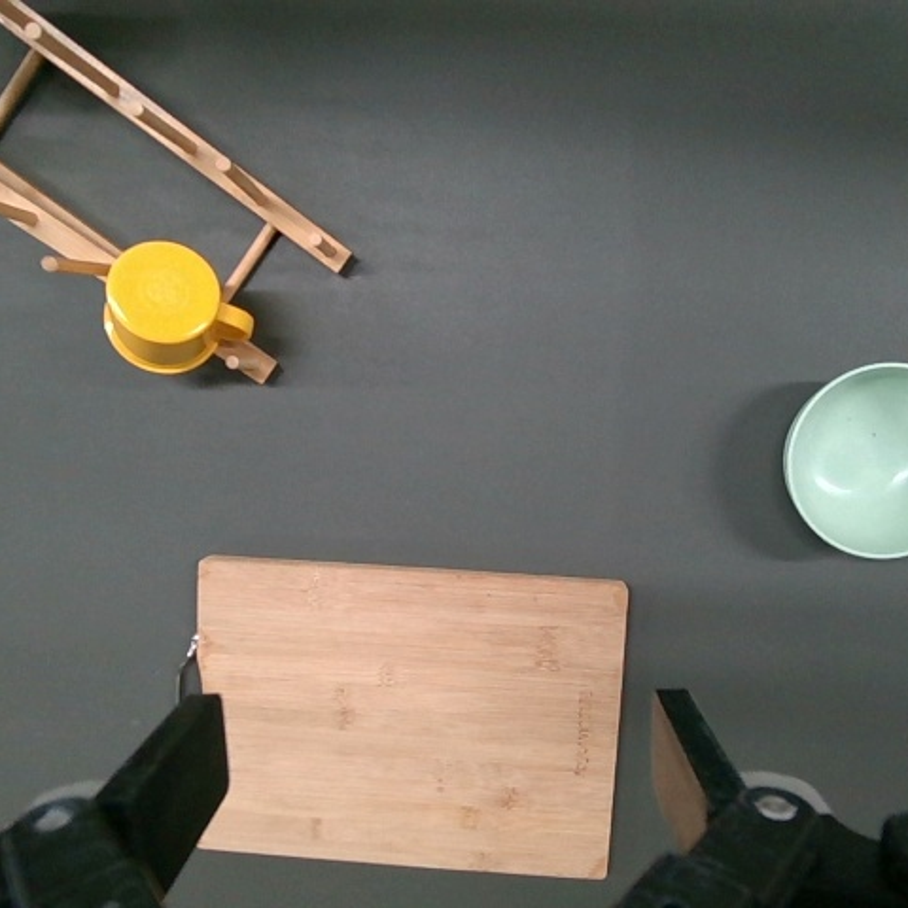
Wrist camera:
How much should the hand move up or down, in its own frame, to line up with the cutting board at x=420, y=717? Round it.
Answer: 17 cm down
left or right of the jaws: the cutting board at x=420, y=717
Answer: left
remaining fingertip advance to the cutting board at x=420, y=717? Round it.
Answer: ~39 cm
